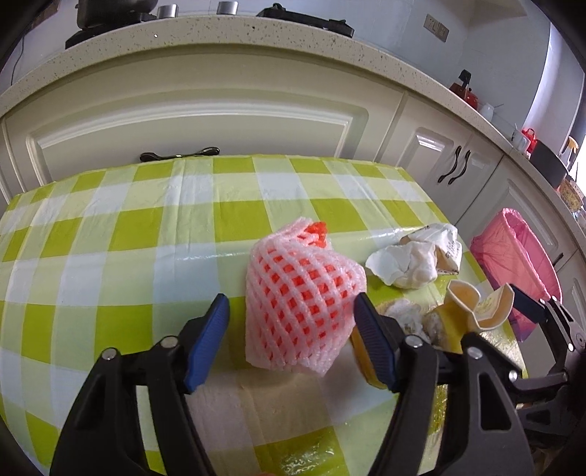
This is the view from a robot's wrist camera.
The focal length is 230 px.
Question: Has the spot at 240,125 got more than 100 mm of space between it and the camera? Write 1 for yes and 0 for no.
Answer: 1

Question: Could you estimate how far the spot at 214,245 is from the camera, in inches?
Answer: Approximately 7.8 in.

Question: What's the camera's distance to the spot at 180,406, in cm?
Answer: 4.3 cm, roughly.

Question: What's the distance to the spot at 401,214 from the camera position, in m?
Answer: About 0.297 m.

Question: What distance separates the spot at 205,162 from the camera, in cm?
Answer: The depth is 28.2 cm.

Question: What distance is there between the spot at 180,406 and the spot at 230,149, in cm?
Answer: They're about 34.5 cm apart.

